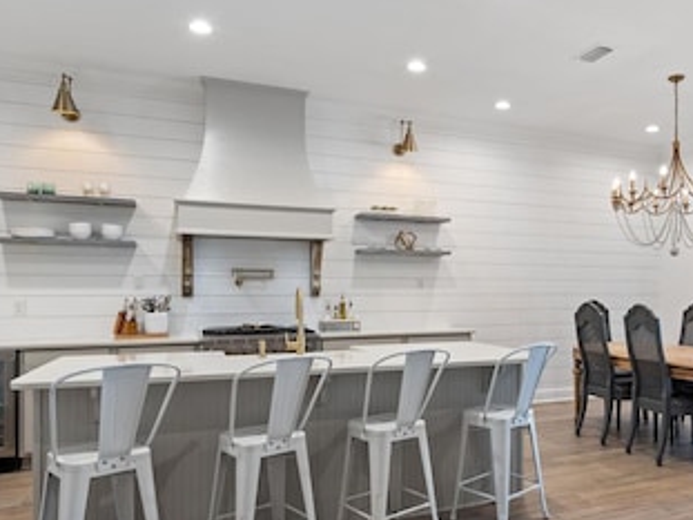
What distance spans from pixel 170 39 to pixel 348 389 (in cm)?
281

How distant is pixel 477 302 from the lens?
6.38m

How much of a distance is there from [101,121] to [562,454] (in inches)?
176

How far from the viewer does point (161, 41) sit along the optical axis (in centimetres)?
481

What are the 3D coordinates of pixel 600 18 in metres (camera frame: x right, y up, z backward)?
(1.60, 1.51, -3.80)

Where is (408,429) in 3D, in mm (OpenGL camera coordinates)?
(325, -844, -3113)

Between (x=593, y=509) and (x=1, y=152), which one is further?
(x=1, y=152)

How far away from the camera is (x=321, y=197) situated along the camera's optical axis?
571 centimetres

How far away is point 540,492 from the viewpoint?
3378 millimetres

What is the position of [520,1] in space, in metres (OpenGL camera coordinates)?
(1.04, 1.52, -3.68)

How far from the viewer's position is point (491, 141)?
21.3 ft

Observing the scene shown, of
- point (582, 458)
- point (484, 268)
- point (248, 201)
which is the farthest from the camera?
point (484, 268)

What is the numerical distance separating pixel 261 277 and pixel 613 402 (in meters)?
3.28

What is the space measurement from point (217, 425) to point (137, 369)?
75 cm

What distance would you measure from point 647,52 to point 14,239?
15.8ft

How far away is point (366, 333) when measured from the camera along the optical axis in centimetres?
561

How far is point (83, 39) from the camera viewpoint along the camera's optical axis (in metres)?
4.89

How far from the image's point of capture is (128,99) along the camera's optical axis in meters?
5.65

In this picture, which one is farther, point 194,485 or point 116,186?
point 116,186

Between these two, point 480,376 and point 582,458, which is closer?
point 480,376

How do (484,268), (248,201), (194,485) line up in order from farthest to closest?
(484,268), (248,201), (194,485)

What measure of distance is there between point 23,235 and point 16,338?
0.80 m

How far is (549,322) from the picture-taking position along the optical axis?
6611mm
